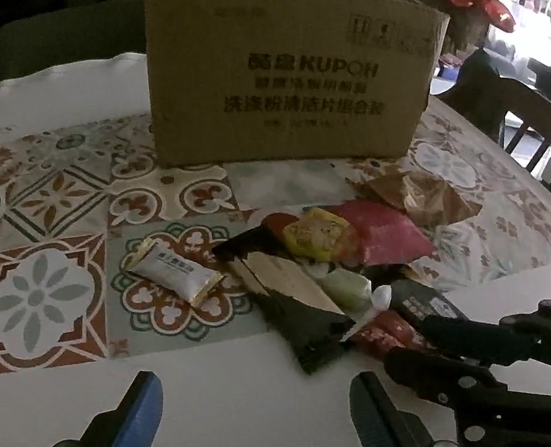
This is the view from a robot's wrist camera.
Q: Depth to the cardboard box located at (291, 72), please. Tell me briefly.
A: Roughly 25.9 centimetres from the viewpoint.
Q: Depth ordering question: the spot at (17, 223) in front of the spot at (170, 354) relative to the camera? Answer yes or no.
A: no
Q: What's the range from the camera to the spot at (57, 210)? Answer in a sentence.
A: It's 24.1 centimetres away.
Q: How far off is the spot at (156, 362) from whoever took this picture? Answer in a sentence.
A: I'd say 16.2 centimetres.
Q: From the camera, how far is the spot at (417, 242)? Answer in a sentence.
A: The spot at (417, 242) sits about 21.9 centimetres away.
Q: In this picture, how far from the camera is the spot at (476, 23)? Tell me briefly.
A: 213.9 centimetres from the camera.
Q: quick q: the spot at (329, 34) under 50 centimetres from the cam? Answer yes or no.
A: yes
